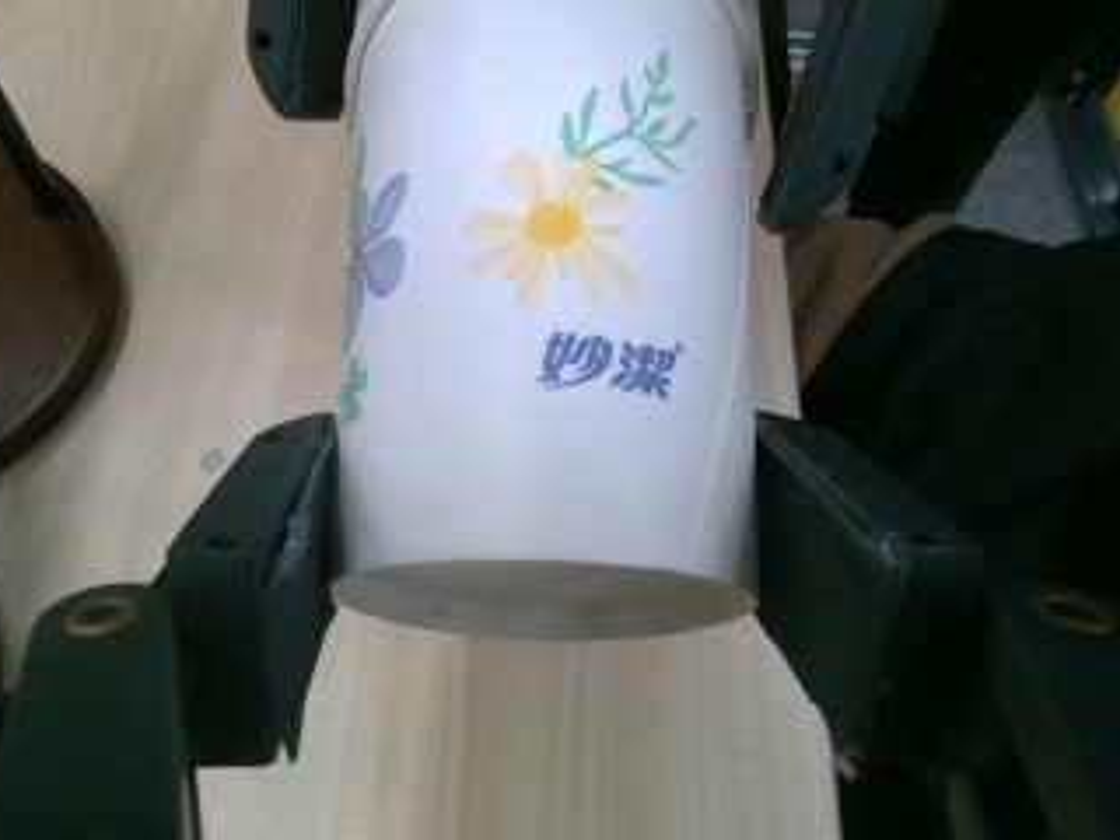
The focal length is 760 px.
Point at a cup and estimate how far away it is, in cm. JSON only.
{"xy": [544, 411], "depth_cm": 7.2}
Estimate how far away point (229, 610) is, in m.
0.066
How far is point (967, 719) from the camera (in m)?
0.065
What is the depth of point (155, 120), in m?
0.229
